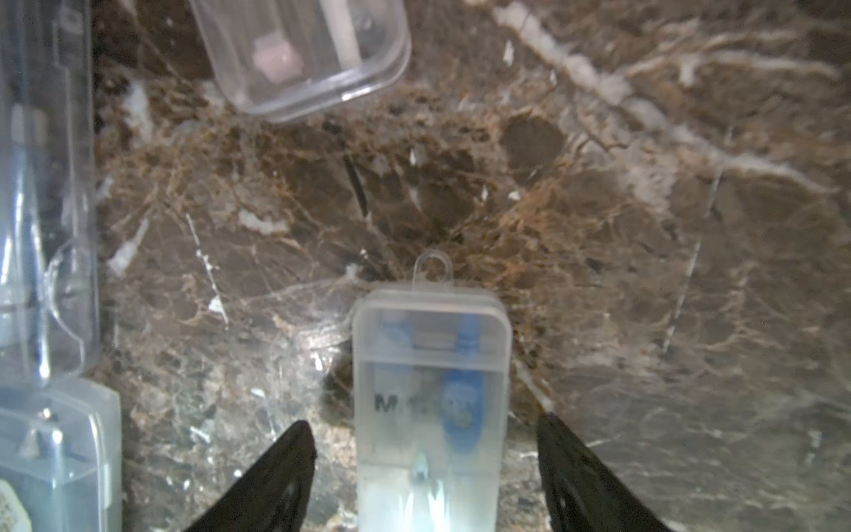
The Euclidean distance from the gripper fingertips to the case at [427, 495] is 1.5 cm.
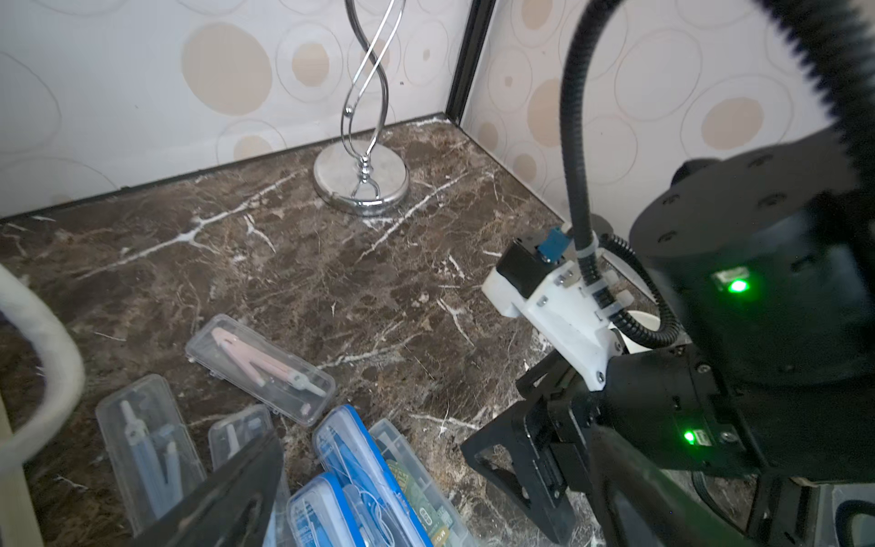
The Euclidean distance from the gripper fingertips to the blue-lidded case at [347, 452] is 18.9 cm.
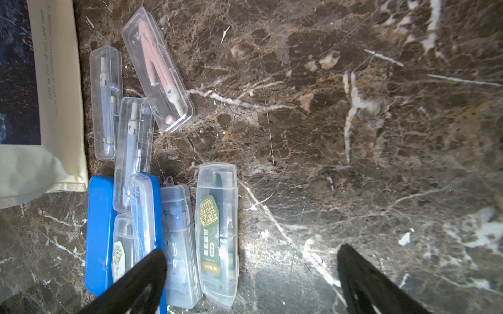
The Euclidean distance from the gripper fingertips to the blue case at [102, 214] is 24.9 cm.
